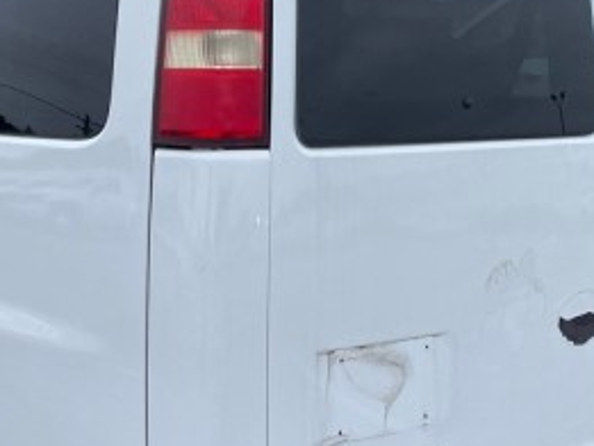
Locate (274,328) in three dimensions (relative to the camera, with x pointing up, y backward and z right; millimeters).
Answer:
(-181, -1997, -40)

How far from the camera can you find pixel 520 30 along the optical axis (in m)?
2.41

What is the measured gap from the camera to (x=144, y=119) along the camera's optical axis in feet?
6.66

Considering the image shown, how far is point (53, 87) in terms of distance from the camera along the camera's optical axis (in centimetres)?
228

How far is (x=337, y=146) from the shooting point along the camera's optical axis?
6.78ft

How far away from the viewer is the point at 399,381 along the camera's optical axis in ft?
7.12

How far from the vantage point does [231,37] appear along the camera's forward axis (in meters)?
2.00

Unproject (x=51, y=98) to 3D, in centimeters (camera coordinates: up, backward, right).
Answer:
(24, -228, -48)

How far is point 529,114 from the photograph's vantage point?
2.40 meters

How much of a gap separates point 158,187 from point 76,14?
46cm

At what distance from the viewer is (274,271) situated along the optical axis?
1.98m

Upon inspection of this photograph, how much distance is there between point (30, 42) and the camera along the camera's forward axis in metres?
2.37

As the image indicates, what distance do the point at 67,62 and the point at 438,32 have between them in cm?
71

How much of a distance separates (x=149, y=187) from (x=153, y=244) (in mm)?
100

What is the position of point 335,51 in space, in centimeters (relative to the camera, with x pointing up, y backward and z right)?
(30, -210, 7)
